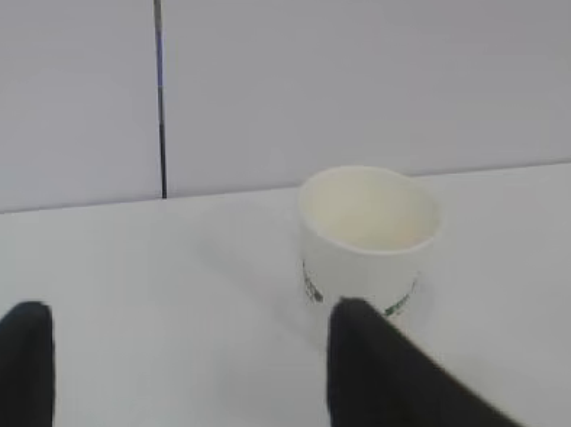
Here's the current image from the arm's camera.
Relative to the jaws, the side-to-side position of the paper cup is 13 cm right.
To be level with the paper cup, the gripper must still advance 36 cm.
